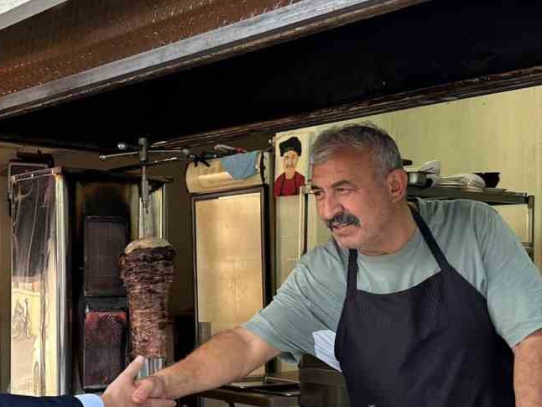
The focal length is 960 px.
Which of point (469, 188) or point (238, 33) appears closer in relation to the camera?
point (238, 33)

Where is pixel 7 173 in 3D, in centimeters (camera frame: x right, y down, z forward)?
(-201, -24, 718)

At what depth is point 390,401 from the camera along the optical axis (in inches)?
103

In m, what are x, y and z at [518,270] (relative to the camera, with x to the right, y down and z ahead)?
(0.61, 0.17, 2.53)

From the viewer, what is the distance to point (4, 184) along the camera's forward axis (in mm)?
7188

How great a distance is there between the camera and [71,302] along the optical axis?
5468 millimetres

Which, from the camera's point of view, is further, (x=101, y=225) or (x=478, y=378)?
(x=101, y=225)

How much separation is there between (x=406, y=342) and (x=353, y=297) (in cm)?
21

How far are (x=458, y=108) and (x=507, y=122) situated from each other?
1.01 ft

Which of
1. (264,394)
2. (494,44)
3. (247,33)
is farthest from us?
(264,394)

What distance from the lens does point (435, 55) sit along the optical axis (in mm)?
2503

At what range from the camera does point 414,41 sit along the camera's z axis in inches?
96.3

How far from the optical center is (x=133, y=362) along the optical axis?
2.51m

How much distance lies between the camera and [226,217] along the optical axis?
624cm

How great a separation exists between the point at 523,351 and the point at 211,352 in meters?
0.85

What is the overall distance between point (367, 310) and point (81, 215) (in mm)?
3152

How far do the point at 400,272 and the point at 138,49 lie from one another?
3.09ft

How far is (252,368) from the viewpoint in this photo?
9.37 feet

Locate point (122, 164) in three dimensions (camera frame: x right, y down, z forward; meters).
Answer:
(-1.13, -0.30, 7.26)

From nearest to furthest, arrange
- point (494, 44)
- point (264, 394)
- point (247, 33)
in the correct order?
point (247, 33)
point (494, 44)
point (264, 394)

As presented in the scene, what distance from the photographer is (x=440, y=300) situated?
2573mm

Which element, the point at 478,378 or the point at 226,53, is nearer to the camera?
the point at 226,53

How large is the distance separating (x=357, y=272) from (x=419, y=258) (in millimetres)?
191
